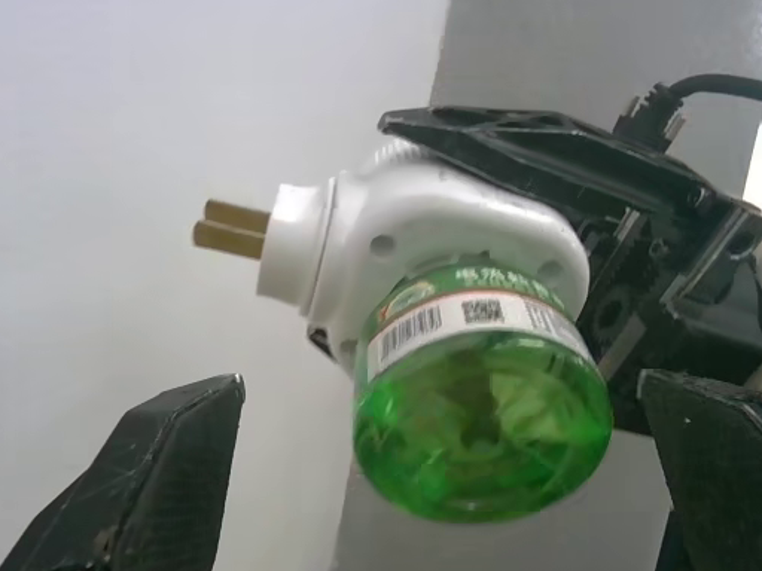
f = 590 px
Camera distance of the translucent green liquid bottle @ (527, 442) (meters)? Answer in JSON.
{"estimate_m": 0.107}

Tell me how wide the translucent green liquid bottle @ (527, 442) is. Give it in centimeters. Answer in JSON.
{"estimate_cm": 4.4}

